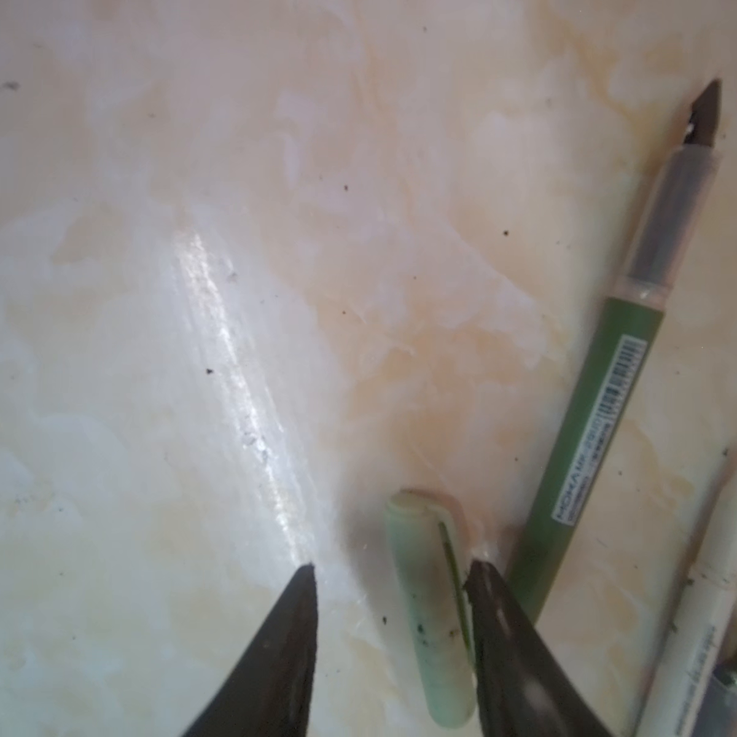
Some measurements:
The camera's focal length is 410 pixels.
Question: With x increasing to the right across the image, is the x-coordinate of the dark green pen at [608, 382] greater than that of the sage green cap at [425, 593]?
Answer: Yes

Question: To put a marker next to the sage green cap at [425, 593] on the side nearest the white-and-yellow pen at [716, 561], should it go on the right or left of the sage green cap at [425, 593] in the photo?
Answer: Right

Question: Turned upside down, would this picture show the white-and-yellow pen at [716, 561] on the gripper's left?
Answer: Yes

Question: Using top-left origin pixel coordinates, which of the sage green cap at [425, 593] or the dark green pen at [608, 382] has the minimum vertical coordinate?
Answer: The dark green pen

